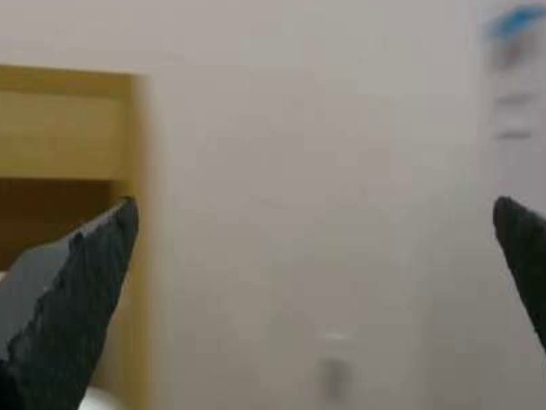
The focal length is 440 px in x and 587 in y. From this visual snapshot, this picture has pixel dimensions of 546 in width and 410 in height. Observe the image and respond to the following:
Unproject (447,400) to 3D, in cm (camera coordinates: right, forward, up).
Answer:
(58.6, 144.5, -49.3)

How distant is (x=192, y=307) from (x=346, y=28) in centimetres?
78.9

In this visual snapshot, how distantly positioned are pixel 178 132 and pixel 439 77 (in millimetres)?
860

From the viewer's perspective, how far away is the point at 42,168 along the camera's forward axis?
51.8 centimetres

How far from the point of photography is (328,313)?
1328mm

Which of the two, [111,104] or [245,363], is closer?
[111,104]

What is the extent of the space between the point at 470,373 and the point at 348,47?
0.920 meters

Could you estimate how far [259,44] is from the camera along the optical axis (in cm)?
129.9

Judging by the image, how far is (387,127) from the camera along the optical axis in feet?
4.585

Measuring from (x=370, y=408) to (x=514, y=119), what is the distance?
2.555ft

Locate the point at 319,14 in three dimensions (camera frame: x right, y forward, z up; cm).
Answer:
(14.3, 134.7, 43.6)

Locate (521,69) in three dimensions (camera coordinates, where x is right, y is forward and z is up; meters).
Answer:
(0.533, 0.928, 0.218)

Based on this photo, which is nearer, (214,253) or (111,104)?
(111,104)

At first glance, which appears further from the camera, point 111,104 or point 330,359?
point 330,359

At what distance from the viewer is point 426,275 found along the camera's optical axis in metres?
1.420

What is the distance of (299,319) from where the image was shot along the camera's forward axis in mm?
1306

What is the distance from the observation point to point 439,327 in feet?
4.696

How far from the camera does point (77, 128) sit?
0.528 m

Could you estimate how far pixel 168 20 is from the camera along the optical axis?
123.4 cm

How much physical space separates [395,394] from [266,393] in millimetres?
428

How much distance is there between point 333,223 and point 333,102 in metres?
0.281
